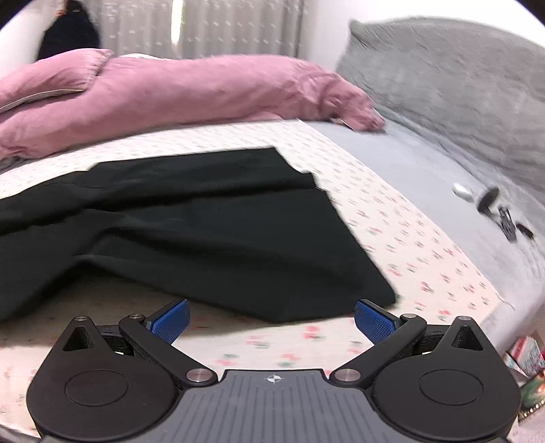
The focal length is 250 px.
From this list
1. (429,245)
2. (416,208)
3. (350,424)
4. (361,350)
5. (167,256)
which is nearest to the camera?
(350,424)

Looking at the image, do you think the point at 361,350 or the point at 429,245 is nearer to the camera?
the point at 361,350

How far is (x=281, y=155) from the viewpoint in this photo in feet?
1.574

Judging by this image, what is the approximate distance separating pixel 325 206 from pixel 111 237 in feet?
0.858

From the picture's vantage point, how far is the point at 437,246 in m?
0.301

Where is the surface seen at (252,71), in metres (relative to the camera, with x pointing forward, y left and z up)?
(0.648, 0.075, 0.510)

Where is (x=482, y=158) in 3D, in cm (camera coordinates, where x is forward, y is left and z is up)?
(58.7, -67.2, 26.2)

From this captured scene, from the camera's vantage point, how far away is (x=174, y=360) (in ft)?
0.199

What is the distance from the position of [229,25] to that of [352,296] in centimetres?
237.2

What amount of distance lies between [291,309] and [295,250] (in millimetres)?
69

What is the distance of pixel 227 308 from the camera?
18.3cm

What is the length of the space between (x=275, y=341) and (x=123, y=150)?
1.779 feet

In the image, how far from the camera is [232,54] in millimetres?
1780

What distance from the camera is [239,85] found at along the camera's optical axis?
62.8cm

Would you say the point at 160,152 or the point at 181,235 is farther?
the point at 160,152

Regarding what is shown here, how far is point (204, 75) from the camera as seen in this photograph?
59.2cm

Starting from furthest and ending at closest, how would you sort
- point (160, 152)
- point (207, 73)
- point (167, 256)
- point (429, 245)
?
1. point (207, 73)
2. point (160, 152)
3. point (429, 245)
4. point (167, 256)

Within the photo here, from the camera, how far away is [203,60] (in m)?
0.622

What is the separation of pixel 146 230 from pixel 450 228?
431mm

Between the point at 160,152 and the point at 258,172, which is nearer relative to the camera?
the point at 258,172

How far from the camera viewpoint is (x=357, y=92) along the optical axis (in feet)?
2.323

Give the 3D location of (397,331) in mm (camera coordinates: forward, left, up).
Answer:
(75, -41, -32)

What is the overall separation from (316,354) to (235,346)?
0.062m
